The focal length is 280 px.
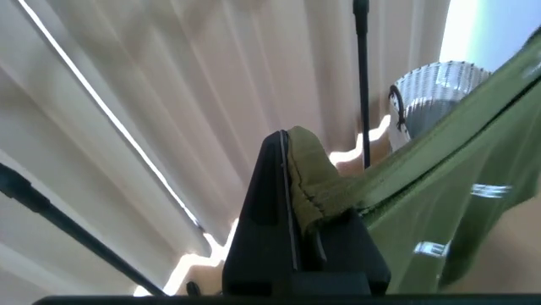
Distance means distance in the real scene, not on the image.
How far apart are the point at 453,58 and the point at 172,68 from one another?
126.4cm

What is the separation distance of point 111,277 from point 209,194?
446 millimetres

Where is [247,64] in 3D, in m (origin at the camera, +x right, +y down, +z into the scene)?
(-0.060, -0.263, 0.812)

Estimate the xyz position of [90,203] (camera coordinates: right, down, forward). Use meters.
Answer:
(-0.500, 0.141, 0.773)

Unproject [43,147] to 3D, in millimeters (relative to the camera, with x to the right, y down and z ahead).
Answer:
(-532, -15, 647)

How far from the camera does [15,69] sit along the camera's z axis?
1.859 feet

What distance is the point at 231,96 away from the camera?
0.841m

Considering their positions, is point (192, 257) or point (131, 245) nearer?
point (131, 245)

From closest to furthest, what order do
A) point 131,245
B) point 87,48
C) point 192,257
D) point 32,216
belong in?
point 87,48 < point 32,216 < point 131,245 < point 192,257

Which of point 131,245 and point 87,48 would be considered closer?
point 87,48

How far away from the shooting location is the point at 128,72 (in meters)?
0.667

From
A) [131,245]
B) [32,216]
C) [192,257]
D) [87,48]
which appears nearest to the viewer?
[87,48]

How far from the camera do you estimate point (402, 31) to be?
1091 millimetres

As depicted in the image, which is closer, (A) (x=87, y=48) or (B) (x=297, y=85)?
(A) (x=87, y=48)

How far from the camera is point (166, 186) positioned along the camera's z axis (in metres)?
0.875

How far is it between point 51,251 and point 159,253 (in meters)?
0.325

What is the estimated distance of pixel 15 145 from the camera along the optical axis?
60.7cm

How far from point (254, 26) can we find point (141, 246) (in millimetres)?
804

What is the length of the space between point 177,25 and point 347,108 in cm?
72.5

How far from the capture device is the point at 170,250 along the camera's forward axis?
40.74 inches

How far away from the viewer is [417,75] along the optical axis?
932 mm

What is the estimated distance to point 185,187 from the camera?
912 mm

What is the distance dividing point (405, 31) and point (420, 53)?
182 mm
